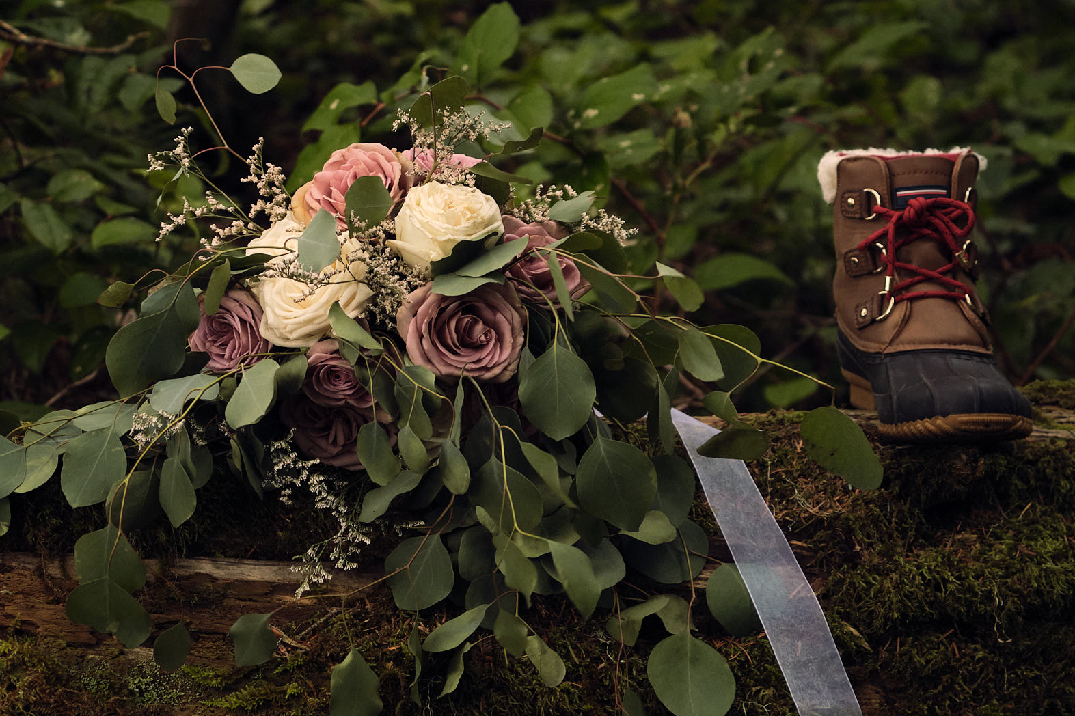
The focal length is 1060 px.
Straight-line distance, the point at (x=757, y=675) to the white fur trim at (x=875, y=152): 298 mm.
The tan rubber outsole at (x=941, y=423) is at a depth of 533 mm.
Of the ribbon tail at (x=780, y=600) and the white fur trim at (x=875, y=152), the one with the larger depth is the white fur trim.
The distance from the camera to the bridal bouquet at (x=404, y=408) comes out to 482 mm.
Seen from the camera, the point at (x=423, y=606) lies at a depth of 483 mm.
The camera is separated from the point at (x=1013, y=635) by 521 mm.
